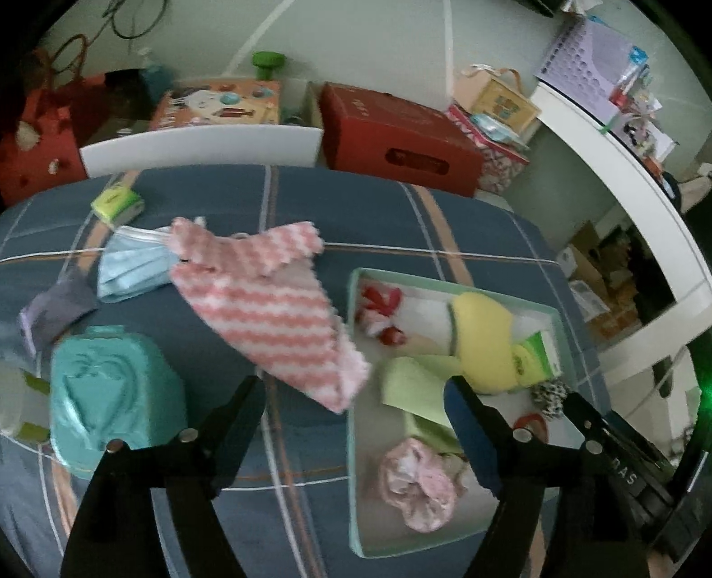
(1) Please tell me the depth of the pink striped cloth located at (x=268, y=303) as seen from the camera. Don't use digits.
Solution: Two hundred eleven millimetres
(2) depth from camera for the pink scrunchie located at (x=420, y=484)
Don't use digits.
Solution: One hundred sixty-one millimetres
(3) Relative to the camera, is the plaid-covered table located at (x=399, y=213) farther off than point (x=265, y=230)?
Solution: Yes
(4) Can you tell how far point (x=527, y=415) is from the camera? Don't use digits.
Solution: Two hundred twenty-eight millimetres
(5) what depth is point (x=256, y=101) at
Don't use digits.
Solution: Three hundred eighty-three millimetres
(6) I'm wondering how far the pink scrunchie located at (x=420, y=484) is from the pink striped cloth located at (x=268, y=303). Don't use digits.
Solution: One hundred eighty-one millimetres
